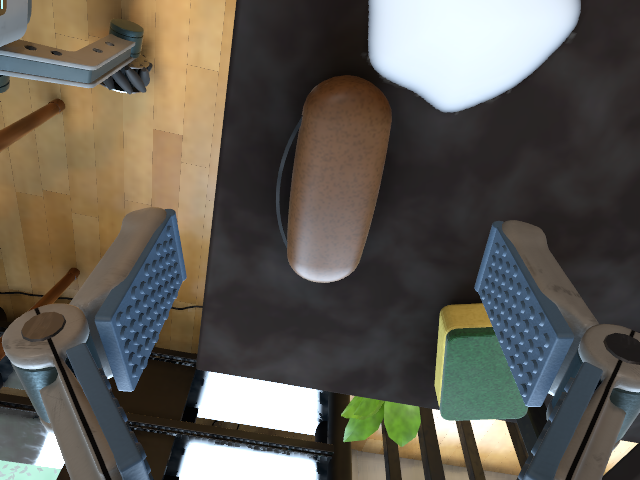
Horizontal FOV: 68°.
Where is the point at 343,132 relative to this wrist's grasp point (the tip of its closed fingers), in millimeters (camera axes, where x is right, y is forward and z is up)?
(8, 99, 58)

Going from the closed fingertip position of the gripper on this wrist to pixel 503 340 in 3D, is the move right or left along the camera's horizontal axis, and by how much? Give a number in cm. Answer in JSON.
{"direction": "right", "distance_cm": 4.4}

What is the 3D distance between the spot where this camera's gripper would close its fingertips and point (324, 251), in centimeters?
14.1

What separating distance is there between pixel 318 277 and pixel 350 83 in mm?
118

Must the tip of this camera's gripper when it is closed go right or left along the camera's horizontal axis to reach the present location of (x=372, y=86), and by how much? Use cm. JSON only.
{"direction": "right", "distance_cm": 2.3}

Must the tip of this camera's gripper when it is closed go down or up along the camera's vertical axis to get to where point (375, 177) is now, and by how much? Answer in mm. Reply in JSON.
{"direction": "up", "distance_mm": 38}

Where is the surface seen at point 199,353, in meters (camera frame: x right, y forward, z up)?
(-0.097, 0.377, -0.091)

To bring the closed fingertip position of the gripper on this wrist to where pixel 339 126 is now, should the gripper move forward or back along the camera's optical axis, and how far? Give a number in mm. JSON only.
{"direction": "forward", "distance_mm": 97}

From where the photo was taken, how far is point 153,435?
1.20 meters

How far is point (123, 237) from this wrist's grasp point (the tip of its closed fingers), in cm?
5.6

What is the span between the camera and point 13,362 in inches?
3.48

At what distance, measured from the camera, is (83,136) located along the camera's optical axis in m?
1.07

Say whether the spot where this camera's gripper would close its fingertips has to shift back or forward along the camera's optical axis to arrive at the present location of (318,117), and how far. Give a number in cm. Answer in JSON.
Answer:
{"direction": "forward", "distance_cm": 9.6}

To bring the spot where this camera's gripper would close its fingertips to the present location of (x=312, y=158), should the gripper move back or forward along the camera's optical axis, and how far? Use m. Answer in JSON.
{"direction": "forward", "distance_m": 0.107}

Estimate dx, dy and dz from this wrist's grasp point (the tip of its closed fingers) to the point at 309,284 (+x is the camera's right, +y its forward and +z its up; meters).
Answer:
(-0.011, 0.196, -0.027)

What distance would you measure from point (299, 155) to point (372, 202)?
4.9 cm

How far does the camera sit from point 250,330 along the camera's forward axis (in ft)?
1.18

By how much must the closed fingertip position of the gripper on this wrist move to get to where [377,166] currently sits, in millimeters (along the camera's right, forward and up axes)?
(27, 114, 43)

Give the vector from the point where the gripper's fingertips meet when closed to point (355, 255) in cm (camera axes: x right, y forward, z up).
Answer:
(1.8, 14.8, -0.5)

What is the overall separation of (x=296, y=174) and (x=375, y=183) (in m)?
0.04
